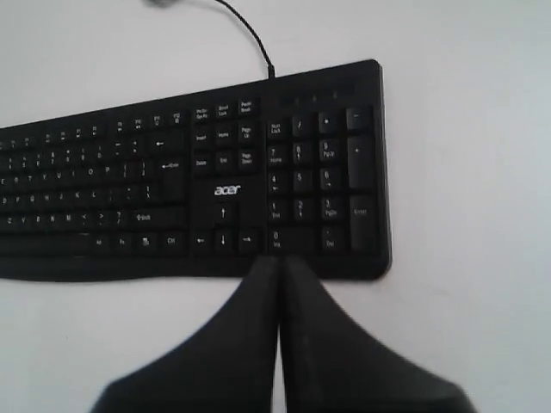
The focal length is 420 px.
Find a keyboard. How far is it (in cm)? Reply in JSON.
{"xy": [190, 185], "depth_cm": 32.8}
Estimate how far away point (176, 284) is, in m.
0.34
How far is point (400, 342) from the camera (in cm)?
26.4
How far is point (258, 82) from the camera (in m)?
0.32
